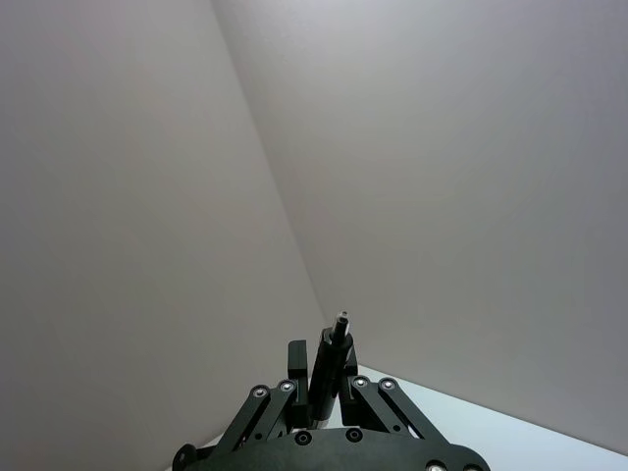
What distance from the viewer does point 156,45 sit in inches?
26.94

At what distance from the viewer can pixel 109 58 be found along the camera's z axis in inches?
25.23

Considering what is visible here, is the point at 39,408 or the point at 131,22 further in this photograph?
the point at 131,22

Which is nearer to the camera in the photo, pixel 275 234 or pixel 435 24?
pixel 435 24

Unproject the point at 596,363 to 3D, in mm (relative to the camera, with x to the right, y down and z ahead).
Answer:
(340, 153, 458)

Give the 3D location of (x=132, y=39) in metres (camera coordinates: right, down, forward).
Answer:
(-0.309, -0.339, 0.662)

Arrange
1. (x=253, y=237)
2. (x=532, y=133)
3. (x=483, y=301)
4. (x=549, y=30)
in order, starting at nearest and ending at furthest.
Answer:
(x=549, y=30) < (x=532, y=133) < (x=483, y=301) < (x=253, y=237)

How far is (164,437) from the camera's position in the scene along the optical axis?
695 millimetres

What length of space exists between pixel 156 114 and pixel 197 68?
0.416 feet

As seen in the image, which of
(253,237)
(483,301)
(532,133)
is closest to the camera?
(532,133)

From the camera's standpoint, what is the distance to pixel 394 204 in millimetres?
609

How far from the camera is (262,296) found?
80.5 centimetres

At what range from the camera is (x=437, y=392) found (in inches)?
27.36

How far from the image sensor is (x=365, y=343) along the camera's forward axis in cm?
83.7

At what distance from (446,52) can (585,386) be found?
0.445 m

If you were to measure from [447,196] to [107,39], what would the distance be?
60.5 cm

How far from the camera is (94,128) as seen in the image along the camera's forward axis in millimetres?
629

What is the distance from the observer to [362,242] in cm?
70.7

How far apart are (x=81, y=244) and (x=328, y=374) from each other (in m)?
0.608

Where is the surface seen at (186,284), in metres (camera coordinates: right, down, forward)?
(-0.232, 0.090, 0.717)

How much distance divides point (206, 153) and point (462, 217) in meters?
0.478

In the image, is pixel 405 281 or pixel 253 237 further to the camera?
pixel 253 237

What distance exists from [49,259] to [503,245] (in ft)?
2.180
